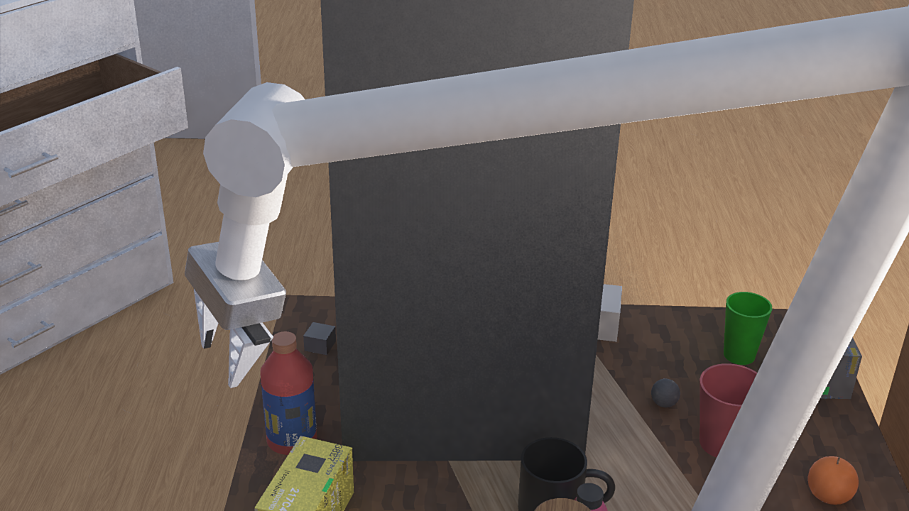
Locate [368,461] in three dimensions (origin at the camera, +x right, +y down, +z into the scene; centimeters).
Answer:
(-11.2, 26.8, 143.9)

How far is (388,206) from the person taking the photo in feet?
4.061

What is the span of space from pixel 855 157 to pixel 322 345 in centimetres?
250.2

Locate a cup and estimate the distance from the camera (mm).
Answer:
[718, 411], 1409 mm

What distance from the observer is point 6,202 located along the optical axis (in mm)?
2216

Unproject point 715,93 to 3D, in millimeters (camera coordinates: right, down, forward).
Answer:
(186, -115, 788)

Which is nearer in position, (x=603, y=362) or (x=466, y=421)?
(x=466, y=421)

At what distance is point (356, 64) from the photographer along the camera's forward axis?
45.13 inches

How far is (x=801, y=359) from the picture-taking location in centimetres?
88.5

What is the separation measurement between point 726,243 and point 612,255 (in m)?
0.337

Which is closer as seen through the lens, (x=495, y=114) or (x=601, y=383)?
(x=495, y=114)

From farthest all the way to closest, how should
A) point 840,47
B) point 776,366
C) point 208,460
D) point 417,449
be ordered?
point 208,460, point 417,449, point 776,366, point 840,47

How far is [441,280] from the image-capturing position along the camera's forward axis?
1.292 m

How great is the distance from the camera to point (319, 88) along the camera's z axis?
13.021 ft

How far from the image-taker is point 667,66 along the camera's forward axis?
79.3cm

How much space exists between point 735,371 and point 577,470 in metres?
0.265

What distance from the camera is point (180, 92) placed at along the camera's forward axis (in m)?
2.469

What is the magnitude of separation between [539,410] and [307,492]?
311mm
